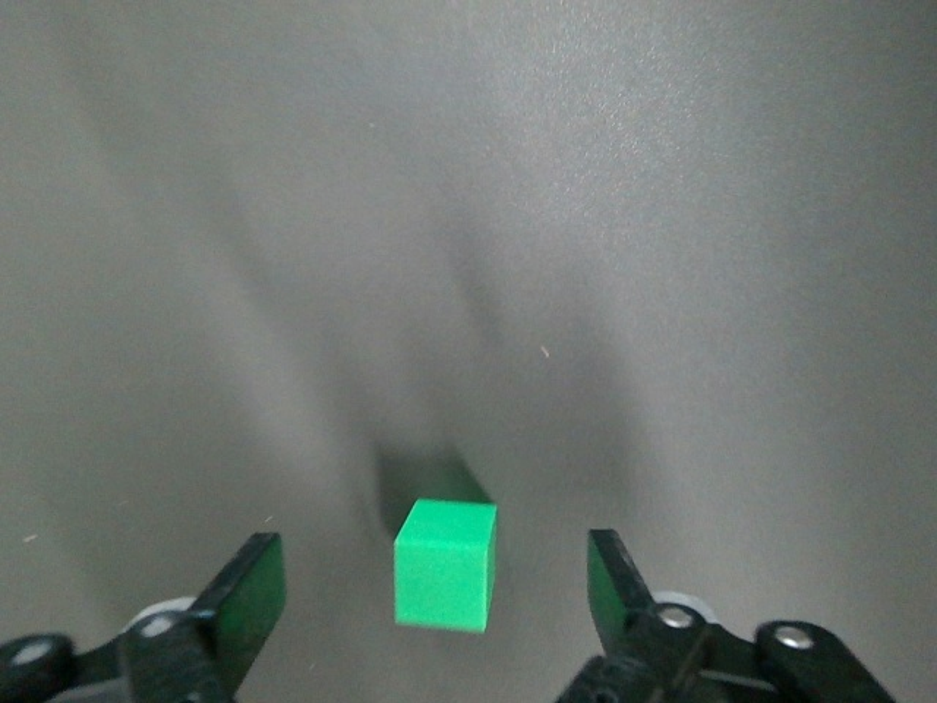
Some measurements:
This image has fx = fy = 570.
Prompt: How broad is the green cube?
A) 3.7 centimeters
B) 6.0 centimeters
Response: A

Prompt: Find the depth of the green cube.
A) 21.0 centimeters
B) 11.1 centimeters
Response: A

